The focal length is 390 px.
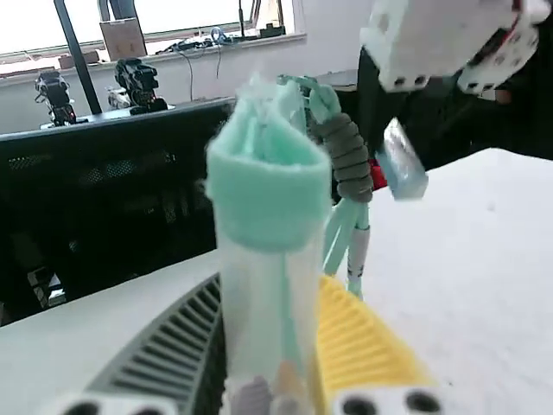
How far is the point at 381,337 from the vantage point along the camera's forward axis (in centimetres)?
9.7

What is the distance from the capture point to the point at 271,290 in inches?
3.53

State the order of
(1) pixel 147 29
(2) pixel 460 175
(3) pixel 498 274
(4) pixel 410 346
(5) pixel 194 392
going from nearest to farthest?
1. (5) pixel 194 392
2. (4) pixel 410 346
3. (3) pixel 498 274
4. (2) pixel 460 175
5. (1) pixel 147 29

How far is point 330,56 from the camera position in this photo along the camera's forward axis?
2610 millimetres

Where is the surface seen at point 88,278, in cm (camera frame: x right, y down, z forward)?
(-28.2, 10.5, 58.6)

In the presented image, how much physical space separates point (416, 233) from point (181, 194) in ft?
1.081

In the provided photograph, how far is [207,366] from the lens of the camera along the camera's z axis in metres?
0.089

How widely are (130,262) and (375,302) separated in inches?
14.72

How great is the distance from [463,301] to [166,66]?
7.291ft

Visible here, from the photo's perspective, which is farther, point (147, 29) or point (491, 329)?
point (147, 29)

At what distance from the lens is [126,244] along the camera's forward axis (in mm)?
570

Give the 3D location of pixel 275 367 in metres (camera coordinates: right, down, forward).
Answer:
(0.000, 0.041, 0.100)

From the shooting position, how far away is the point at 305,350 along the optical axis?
10.0cm

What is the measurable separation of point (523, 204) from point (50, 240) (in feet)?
2.140

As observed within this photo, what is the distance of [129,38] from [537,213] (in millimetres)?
1919

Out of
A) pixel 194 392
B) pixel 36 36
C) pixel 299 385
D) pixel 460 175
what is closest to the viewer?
pixel 194 392

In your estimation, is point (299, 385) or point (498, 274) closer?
point (299, 385)

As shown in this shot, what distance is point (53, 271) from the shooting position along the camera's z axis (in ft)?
1.862

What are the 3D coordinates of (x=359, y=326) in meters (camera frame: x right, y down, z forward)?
(0.022, 0.031, 0.103)

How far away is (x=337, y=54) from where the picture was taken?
2.623m

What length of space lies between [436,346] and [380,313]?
0.061 m

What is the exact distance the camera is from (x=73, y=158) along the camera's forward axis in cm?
46.8

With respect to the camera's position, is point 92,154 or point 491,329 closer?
point 491,329
